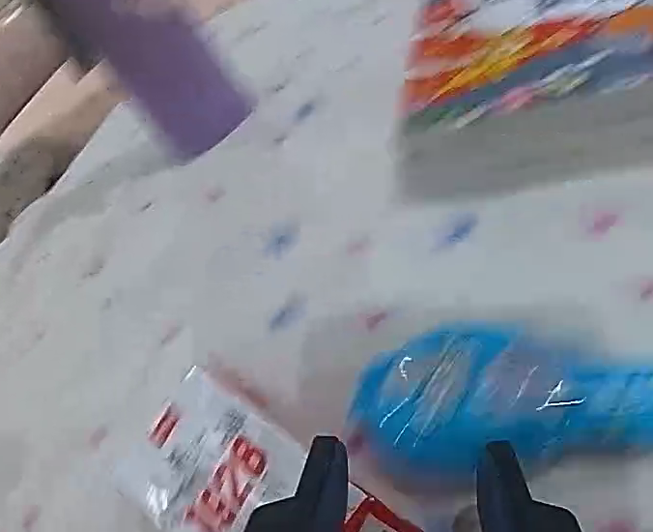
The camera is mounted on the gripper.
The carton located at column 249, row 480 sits 5.8 inches from the camera.
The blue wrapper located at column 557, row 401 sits 4.9 inches from the camera.
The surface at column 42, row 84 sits 80.7 inches from the camera.
